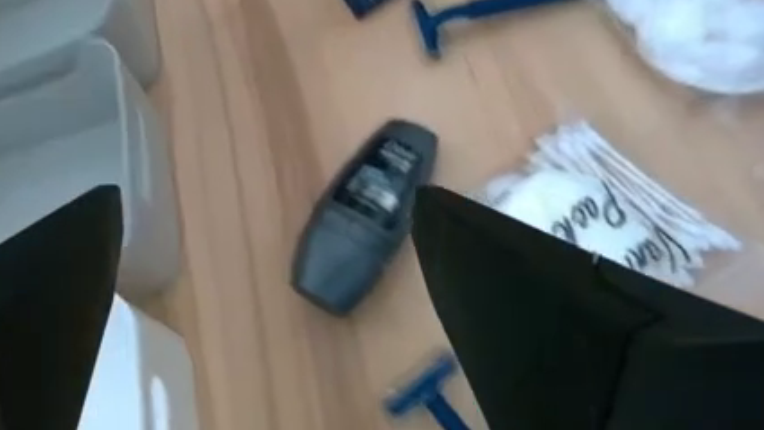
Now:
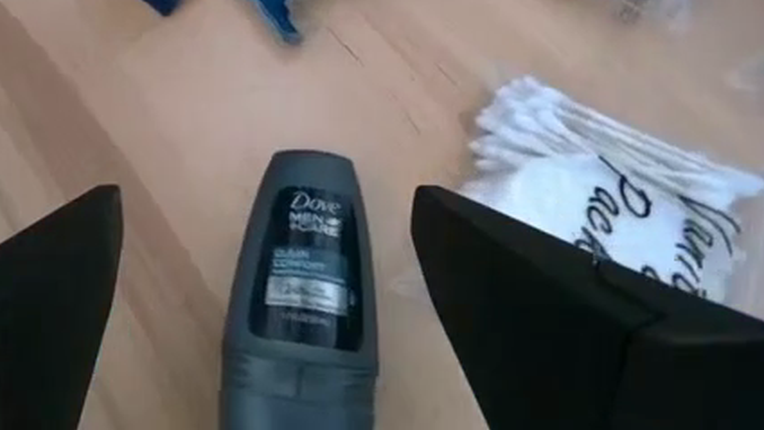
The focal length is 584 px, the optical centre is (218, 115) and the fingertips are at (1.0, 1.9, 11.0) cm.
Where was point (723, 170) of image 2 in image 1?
[709, 226]
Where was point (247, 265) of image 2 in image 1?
[346, 169]
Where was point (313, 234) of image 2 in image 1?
[391, 165]
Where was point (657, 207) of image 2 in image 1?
[628, 224]
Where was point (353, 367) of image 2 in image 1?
[384, 238]
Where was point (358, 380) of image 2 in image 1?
[385, 246]
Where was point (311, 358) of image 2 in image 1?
[362, 223]
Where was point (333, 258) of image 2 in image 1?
[398, 181]
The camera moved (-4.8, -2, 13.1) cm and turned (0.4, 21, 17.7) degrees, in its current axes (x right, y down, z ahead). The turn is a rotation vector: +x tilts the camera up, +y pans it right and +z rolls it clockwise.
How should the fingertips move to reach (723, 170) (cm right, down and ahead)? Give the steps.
In image 1: (709, 226)
Lens distortion: small
Without the rotation = (709, 226) rotated by (-0.4, -21, -17.7) degrees = (430, 112)
Parallax in x = 430 - 723 = -293 px
Pixels from centre = 430 - 218 = 212 px
Depth = (focal length · move right - pixels from centre · move ahead) / parallax = (584 · (-4.8) - 212 · 13.1) / (-293) = (-2803.2 - 2777.2) / (-293) = -5580.4 / (-293) = 19.0 cm
Right of the camera ≈ 16.7 cm
Down from the camera ≈ 1.8 cm
Offset = (right, down, depth) - fingertips = (16.7, 1.8, 19.0) - (1.0, 1.9, 11.0) = (15.7, -0.1, 8.0) cm
Would closing now pinch that exact spot? no
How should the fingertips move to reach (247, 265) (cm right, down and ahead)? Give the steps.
In image 1: (346, 169)
Lens distortion: small
Without the rotation = (346, 169) rotated by (-0.4, -21, -17.7) degrees = (144, 164)
Parallax in x = 144 - 247 = -103 px
Pixels from centre = 144 - 218 = -74 px
Depth = (focal length · move right - pixels from centre · move ahead) / parallax = (584 · (-4.8) - (-74) · 13.1) / (-103) = (-2803.2 - (-969.4)) / (-103) = -1833.8 / (-103) = 17.8 cm
Right of the camera = (x - centre x) · depth / focal length = (247 - 218) · 17.8 / 584 = 0.9 cm
Down from the camera = (y - centre y) · depth / focal length = (265 - 115) · 17.8 / 584 = 4.6 cm
Offset = (right, down, depth) - fingertips = (0.9, 4.6, 17.8) - (1.0, 1.9, 11.0) = (-0.1, 2.7, 6.8) cm
Would closing now pinch that exact spot? no
